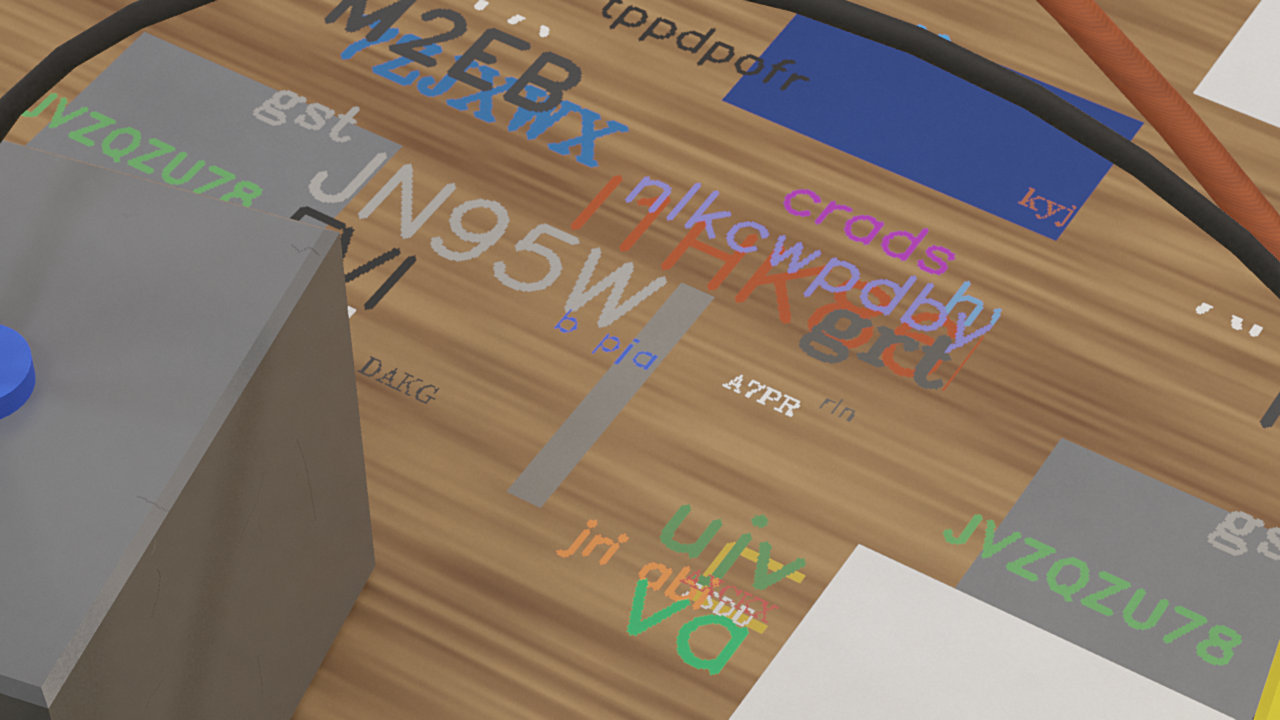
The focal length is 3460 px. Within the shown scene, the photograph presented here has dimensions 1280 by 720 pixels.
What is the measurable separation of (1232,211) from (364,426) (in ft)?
0.77

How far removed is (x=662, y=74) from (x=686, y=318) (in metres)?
0.07

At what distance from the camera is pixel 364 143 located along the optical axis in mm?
754

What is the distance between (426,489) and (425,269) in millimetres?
60

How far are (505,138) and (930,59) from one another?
14.04 inches

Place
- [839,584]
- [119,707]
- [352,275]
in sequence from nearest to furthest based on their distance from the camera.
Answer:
[119,707]
[839,584]
[352,275]

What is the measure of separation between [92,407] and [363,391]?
13.6 cm

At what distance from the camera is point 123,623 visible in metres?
0.56

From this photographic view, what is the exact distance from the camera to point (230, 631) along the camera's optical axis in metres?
0.60

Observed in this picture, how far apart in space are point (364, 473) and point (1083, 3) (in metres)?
0.19

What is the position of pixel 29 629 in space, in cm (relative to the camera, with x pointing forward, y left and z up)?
(54.3, 9.6, -4.2)

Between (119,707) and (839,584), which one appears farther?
(839,584)

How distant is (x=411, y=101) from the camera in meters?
0.76

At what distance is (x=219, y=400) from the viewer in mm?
575

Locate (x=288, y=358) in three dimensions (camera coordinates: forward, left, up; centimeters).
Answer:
(59.6, 6.1, 0.0)

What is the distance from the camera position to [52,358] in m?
0.58

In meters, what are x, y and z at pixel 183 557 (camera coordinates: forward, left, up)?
(0.573, 0.076, -0.033)

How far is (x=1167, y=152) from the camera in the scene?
0.75m

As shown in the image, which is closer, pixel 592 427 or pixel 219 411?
pixel 219 411

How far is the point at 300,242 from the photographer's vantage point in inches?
23.59

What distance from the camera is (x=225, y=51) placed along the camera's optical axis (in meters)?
0.77

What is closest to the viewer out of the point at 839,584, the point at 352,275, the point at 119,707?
the point at 119,707

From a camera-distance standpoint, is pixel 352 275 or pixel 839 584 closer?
pixel 839 584
